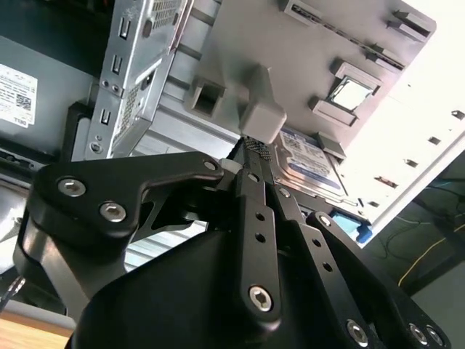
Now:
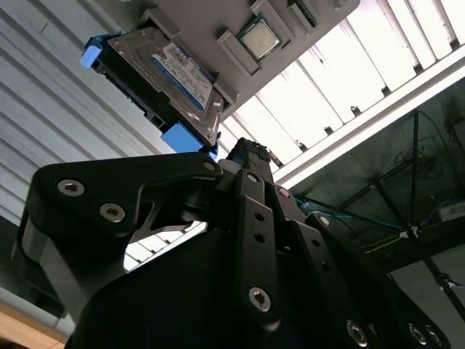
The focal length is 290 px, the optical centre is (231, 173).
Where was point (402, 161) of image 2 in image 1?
out of view
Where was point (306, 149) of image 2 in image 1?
[416, 164]
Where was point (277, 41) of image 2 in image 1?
[367, 91]
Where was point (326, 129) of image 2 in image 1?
[431, 140]
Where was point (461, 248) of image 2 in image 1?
out of view
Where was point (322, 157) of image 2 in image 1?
[435, 166]
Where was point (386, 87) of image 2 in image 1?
out of view
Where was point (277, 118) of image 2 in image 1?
[381, 149]
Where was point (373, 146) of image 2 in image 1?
hidden
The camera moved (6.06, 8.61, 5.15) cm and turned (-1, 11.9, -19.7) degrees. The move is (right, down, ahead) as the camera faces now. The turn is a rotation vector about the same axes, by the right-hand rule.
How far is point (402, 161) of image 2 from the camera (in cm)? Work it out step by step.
Match in image 1: out of view, so can't triangulate
Depth by eye ≈ 127.7 cm
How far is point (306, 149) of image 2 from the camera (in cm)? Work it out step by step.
Match in image 1: (416, 164)
Lens distortion: small
With the camera's turn undone = (416, 164) rotated by (1, -11.9, 19.7) degrees = (335, 207)
Parallax in y = 207 - 149 = 58 px
Pixels from centre = 207 - 173 = 34 px
Depth = (focal length × move down - pixels from centre × move ahead) / parallax = (290 × 8.61 - 34 × 5.15) / 58 = (2496.9 - 175.1) / 58 = 2321.8 / 58 = 40.0 cm
